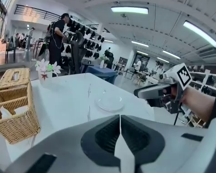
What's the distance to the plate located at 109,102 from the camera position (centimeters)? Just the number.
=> 38.4
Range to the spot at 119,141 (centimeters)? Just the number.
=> 20.0
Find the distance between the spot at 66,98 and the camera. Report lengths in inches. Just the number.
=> 12.6
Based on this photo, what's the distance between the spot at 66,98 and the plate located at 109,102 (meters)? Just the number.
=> 0.225
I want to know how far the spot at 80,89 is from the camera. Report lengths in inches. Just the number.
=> 16.7
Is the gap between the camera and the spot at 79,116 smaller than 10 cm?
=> nope
